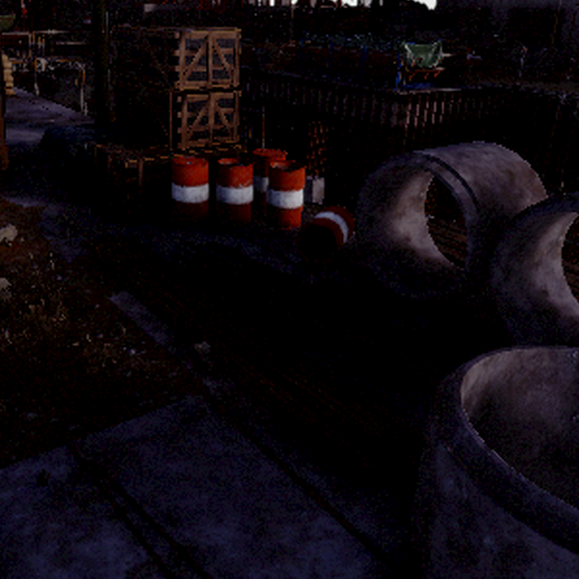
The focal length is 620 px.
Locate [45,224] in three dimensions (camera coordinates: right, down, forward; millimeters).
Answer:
(-3623, -968, 8637)

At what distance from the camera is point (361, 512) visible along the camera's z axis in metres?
4.37

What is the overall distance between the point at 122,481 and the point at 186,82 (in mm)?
6682

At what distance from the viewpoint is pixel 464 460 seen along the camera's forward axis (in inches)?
124

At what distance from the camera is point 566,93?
25.3 metres

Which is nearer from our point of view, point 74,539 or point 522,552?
point 522,552

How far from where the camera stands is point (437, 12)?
35659mm

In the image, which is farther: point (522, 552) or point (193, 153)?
point (193, 153)

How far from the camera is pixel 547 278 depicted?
6867mm

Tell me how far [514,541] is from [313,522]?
5.36 ft

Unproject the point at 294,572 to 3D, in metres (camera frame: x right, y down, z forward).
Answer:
(-0.01, 1.66, 3.88)

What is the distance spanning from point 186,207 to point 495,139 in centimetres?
2215

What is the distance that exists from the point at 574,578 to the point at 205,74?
8.42 meters

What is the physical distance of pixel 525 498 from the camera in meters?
2.88

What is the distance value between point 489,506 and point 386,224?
5.13m

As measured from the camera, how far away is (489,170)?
6.64 meters

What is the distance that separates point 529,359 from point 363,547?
1.54 metres

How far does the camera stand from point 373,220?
7.61 meters

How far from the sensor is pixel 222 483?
445 centimetres

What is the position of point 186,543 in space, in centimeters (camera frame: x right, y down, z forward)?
(-68, 156, 396)

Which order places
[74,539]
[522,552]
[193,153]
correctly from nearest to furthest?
[522,552] < [74,539] < [193,153]

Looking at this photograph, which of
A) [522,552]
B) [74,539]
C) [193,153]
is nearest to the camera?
[522,552]
